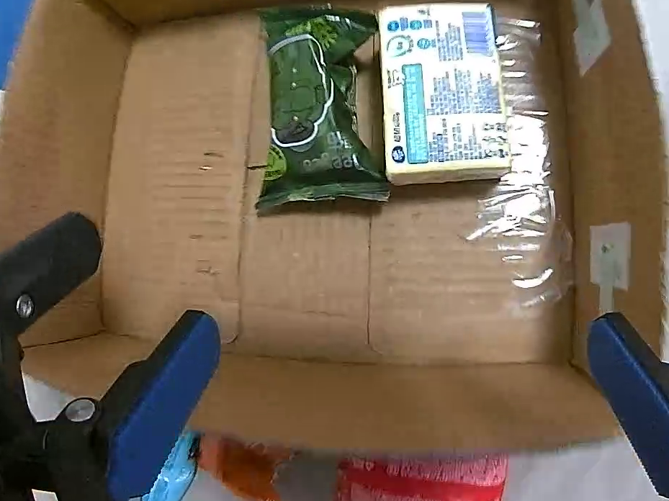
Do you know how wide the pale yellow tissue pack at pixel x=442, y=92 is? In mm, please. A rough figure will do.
The true width of the pale yellow tissue pack at pixel x=442, y=92 is 61 mm.
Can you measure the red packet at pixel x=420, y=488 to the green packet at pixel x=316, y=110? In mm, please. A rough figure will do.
Measured in 3D, the distance from the red packet at pixel x=420, y=488 to the green packet at pixel x=316, y=110 is 223 mm.
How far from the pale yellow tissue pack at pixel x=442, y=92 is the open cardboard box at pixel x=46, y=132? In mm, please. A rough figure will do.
The direct distance between the open cardboard box at pixel x=46, y=132 and the pale yellow tissue pack at pixel x=442, y=92 works out to 250 mm.
